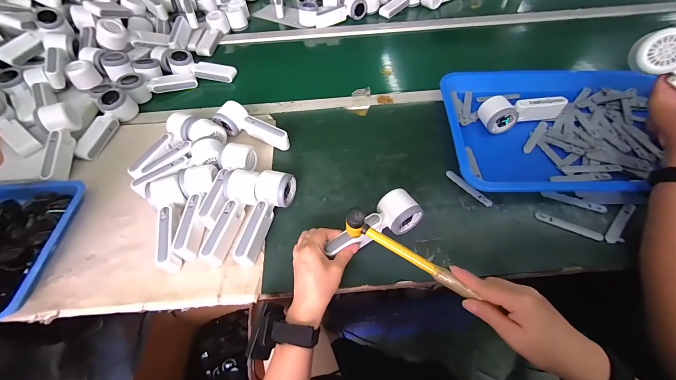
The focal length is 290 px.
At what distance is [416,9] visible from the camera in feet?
3.172

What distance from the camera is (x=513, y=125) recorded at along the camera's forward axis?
588 mm

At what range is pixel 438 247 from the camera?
1.515ft

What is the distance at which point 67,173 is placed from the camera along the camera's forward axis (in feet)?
1.885

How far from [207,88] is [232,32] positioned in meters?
0.259

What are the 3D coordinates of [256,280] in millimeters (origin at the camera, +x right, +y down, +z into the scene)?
(-127, 140, 445)

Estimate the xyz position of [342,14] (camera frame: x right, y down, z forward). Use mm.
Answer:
(13, -549, 899)

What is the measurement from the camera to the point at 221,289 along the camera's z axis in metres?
0.436

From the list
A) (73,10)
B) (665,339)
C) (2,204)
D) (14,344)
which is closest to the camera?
(665,339)

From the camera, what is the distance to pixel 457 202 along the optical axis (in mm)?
506

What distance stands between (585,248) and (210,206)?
596 mm

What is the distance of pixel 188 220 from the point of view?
1.514 feet

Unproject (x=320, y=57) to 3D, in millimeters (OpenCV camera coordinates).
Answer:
(-59, -450, 979)

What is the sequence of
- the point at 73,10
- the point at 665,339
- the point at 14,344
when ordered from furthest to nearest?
the point at 73,10 > the point at 14,344 > the point at 665,339

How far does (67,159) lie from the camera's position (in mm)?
576

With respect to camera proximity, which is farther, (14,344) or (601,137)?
(601,137)

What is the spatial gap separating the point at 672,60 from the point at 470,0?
816mm

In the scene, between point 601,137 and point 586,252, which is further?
point 601,137

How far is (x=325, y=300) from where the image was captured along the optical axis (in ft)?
1.240

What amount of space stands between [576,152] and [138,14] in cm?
113.7

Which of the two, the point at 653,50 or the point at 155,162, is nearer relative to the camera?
the point at 653,50

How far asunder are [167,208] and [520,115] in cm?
67.9

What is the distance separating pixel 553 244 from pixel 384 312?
20.35 inches
